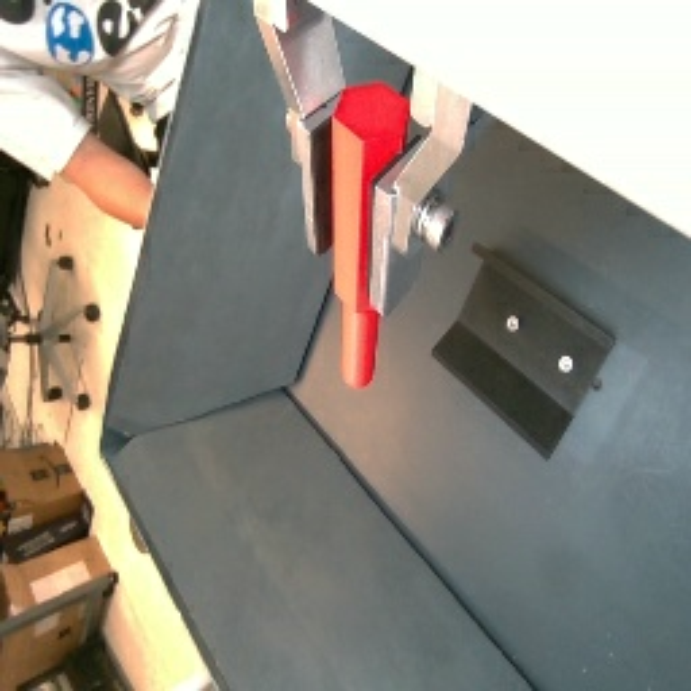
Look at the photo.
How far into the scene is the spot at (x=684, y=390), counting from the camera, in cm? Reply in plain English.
The distance from the camera to the spot at (x=684, y=390) is 31.6 cm.
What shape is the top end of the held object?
A hexagon
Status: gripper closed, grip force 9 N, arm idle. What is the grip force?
9 N
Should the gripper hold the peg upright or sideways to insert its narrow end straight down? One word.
Upright
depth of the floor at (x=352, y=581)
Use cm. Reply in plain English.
The depth of the floor at (x=352, y=581) is 42.9 cm.
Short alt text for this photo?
Gripper holding a red peg above a dark grey surface
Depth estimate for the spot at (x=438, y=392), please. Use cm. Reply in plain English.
The camera is separated from the spot at (x=438, y=392) by 42.8 cm.
